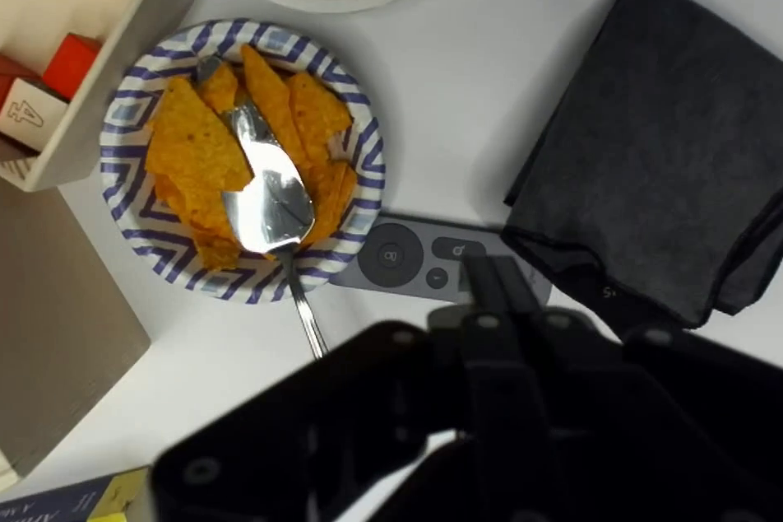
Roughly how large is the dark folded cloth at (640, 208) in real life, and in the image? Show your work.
Real span ≈ 17.0 cm
Edges: (575, 299), (760, 46)
Apparent span = sqrt((760 - 575)^2 + (299 - 46)^2) = 313 px
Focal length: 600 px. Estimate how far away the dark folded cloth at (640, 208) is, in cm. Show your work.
Depth = focal length * real span / apparent span = 600 * 17.0 / 313 = 32.6 cm
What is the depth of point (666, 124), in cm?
33.2
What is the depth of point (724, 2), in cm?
33.3
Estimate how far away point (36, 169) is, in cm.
29.3
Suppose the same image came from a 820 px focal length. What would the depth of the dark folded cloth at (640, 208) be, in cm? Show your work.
Depth = focal length * real span / apparent span = 820 * 17.0 / 313 = 44.5 cm
